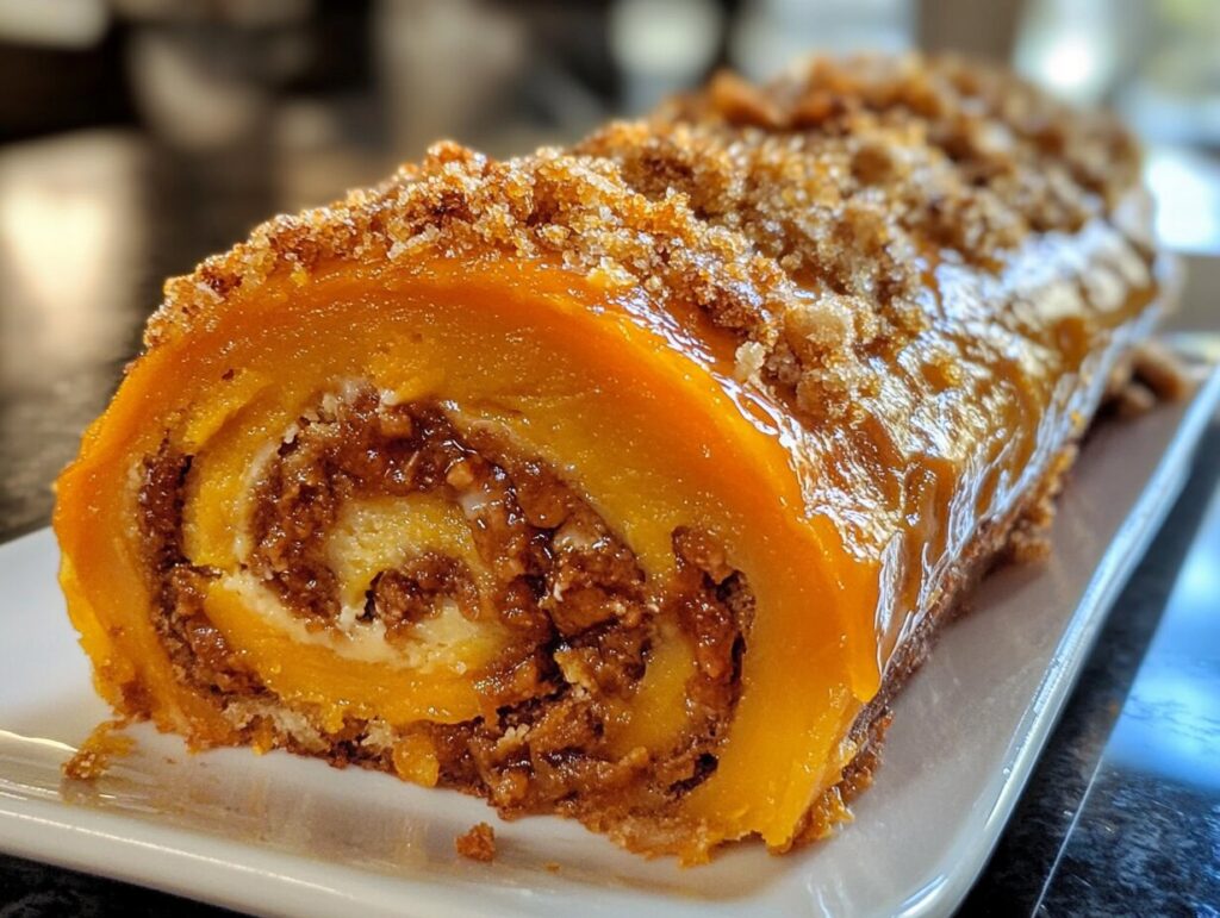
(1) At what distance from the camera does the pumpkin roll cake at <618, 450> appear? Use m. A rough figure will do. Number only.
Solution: 0.27
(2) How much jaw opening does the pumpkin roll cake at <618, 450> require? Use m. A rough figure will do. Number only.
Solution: 0.11
